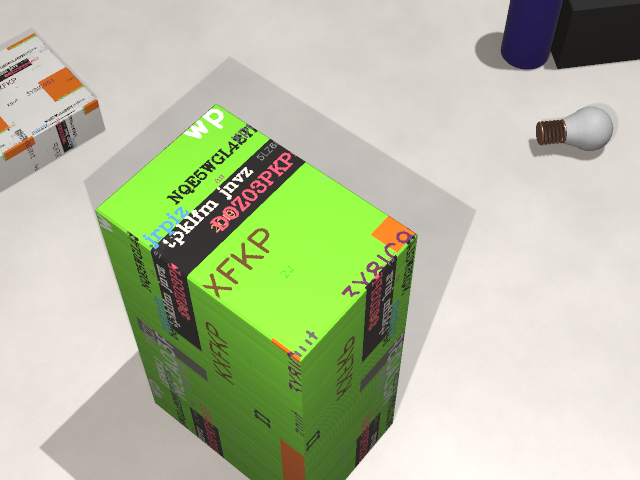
1. Could you work out the distance between the bulb located at column 578, row 129 and the surface at column 190, row 357 (mm)? Format: JSON
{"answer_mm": 278}
2. distance camera the bulb located at column 578, row 129
(Unit: mm) Format: JSON
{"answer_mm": 592}
3. What's the camera depth reading for the box located at column 262, row 300 (mm)? Format: JSON
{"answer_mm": 362}
4. i need the depth for the surface at column 2, row 142
(Unit: mm) Format: JSON
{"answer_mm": 579}
